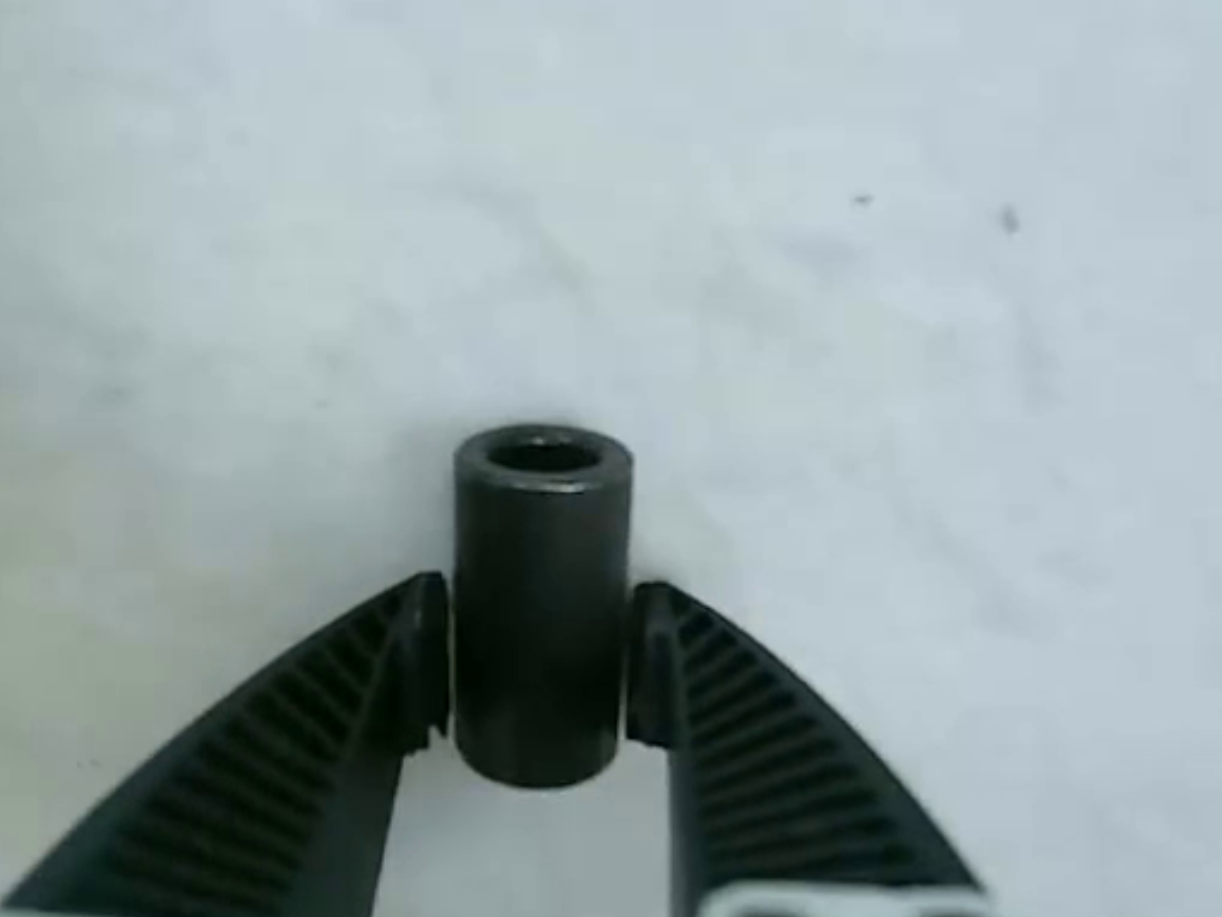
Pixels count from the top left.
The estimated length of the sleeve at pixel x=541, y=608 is 4.2 cm.
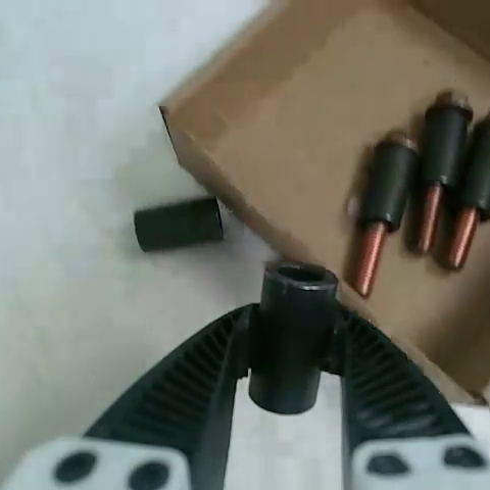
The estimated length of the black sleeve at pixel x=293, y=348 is 4.1 cm.
